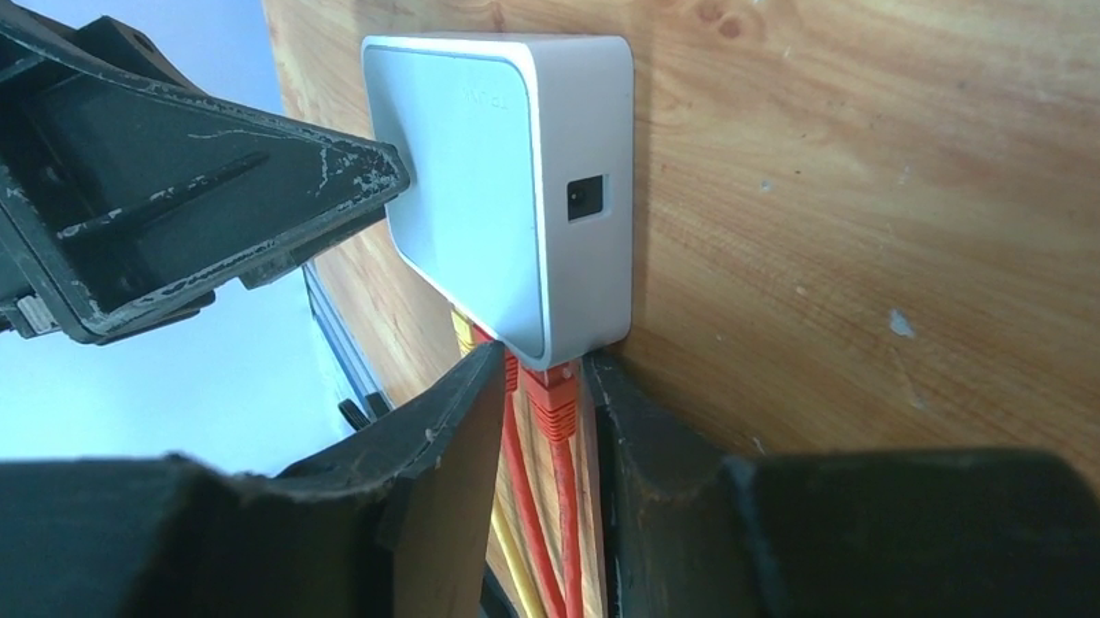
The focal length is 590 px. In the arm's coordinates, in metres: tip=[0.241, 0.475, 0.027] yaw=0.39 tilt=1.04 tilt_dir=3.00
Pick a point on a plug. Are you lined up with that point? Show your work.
Plug: pixel (550, 396)
Spot straight below the gripper: (546, 356)
Error right in the picture ≈ 0.005 m
Error up in the picture ≈ -0.008 m
Picture right, in the arm's axes = (cos(yaw), sin(yaw)) = (cos(0.39), sin(0.39)) = (0.925, 0.380)
Picture up, in the arm's axes = (-sin(yaw), cos(yaw)) = (-0.380, 0.925)
Move = error right * picture right + error up * picture up = 0.005 * (0.925, 0.380) + (-0.008) * (-0.380, 0.925) = (0.008, -0.006) m
New position = tip + move = (0.241, 0.475) + (0.008, -0.006) = (0.249, 0.469) m
Distance to move = sqrt(0.008^2 + (-0.006)^2) = 0.010 m
Lined up (within 0.02 m)? 0.010 < 0.02, so yes
